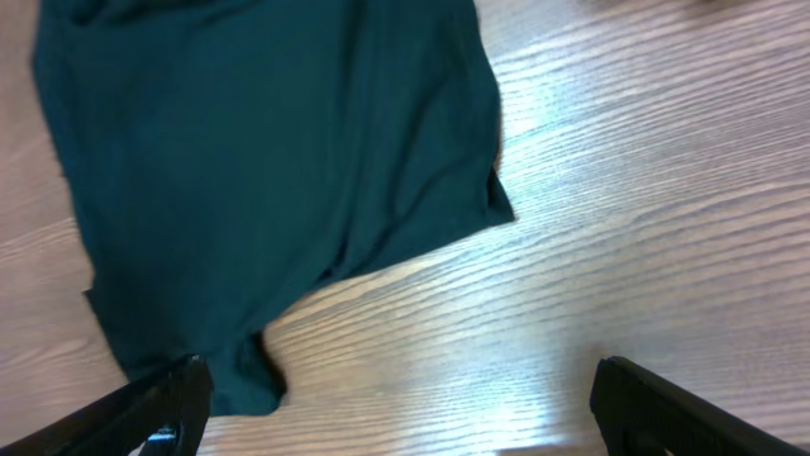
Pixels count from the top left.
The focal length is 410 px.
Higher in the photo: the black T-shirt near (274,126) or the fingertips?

the black T-shirt near (274,126)

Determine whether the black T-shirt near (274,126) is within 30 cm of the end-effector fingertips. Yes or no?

no

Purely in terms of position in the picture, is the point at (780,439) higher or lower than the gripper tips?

lower

